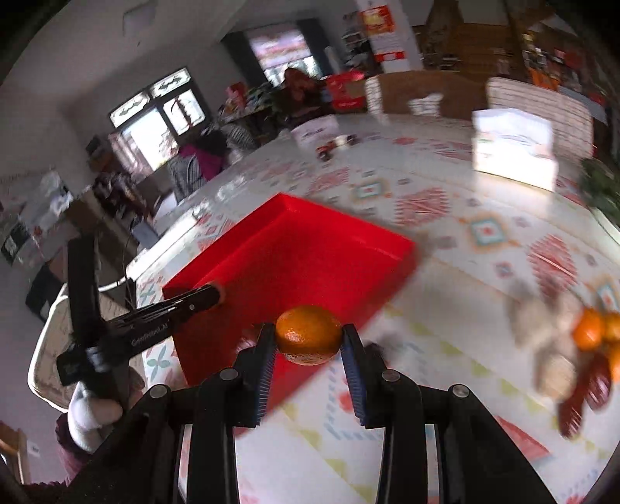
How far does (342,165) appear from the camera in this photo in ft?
1.39

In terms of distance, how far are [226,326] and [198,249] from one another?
212mm

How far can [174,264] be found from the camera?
405 mm

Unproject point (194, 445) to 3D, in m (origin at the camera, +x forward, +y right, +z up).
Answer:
(0.043, -0.029, -0.046)

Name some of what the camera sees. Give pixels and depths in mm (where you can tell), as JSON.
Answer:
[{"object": "tissue box", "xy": [511, 154]}, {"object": "red tray", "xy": [329, 232], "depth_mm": 290}]

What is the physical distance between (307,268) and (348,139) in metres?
0.38

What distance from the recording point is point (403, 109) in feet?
2.28

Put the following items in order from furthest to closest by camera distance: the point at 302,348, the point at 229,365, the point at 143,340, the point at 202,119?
the point at 202,119 → the point at 229,365 → the point at 143,340 → the point at 302,348

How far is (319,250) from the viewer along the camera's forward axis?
0.903 feet

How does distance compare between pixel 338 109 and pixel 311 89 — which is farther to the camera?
pixel 311 89

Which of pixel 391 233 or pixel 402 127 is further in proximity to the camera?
pixel 402 127

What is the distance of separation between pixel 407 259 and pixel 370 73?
2.86m

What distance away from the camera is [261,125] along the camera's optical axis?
335.2 cm

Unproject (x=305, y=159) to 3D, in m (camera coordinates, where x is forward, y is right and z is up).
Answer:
(0.514, -0.001, 0.251)

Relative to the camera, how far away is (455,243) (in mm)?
214

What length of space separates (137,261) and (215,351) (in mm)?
370

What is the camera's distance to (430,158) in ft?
1.12

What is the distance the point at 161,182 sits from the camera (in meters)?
3.81
